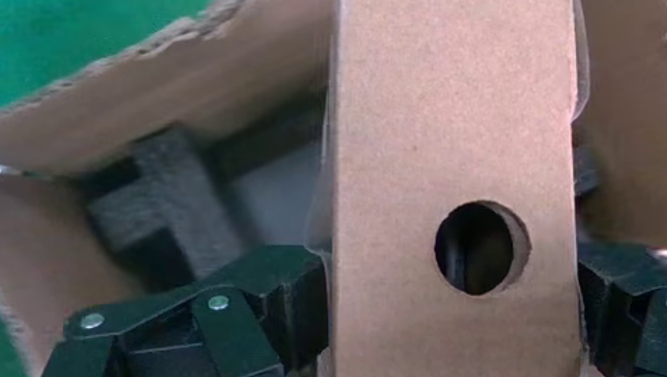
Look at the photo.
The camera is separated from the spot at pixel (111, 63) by 35 cm.
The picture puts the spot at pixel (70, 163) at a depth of 49 cm.
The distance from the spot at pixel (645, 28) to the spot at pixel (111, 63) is 31 cm.
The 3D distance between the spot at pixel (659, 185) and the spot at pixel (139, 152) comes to 40 cm.
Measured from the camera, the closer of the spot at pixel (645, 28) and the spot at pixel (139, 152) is the spot at pixel (645, 28).
